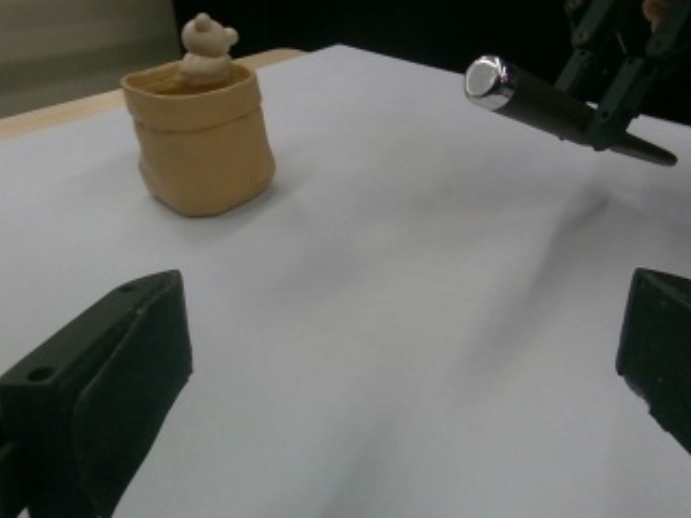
Of the spot at 262,242 and the spot at 566,85, the one nearer the lens is the spot at 566,85.
Measured from the camera, the closer of the spot at 614,387 and the spot at 232,37 is the spot at 614,387.
Along the camera's viewing axis, the spot at 432,365 is 21.4 centimeters out.
The spot at 39,296 appears at a camera distance of 23.6 centimeters.
As the crow flies, the spot at 232,37 to the spot at 566,85 is 20.2 centimeters.
The spot at 424,361 lies at roughly 21.6 centimeters from the camera.
The distance from the spot at 432,365 to the spot at 424,361 is 0.4 centimeters.
